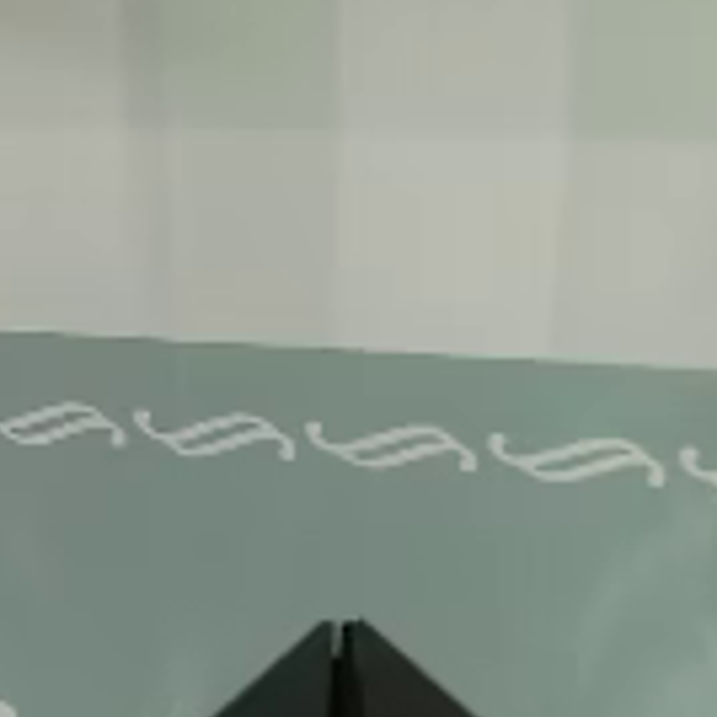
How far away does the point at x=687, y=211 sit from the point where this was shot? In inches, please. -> 8.9
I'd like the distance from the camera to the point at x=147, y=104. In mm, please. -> 235
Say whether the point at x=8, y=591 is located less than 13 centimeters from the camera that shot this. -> No
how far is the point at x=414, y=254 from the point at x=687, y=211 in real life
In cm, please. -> 5.0
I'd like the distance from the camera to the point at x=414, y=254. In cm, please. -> 23.6
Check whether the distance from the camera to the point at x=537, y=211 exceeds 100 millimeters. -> Yes
